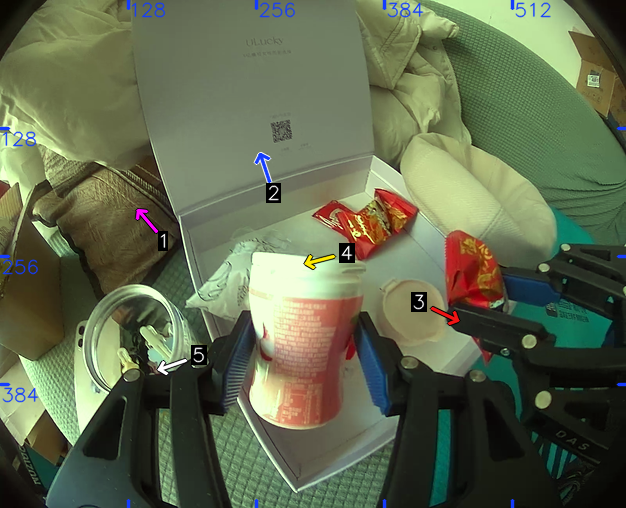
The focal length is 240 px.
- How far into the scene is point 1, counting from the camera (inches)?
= 7.4
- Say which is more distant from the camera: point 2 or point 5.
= point 2
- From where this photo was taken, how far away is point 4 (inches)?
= 3.5
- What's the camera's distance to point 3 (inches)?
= 3.8
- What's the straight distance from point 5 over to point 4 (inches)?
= 5.6
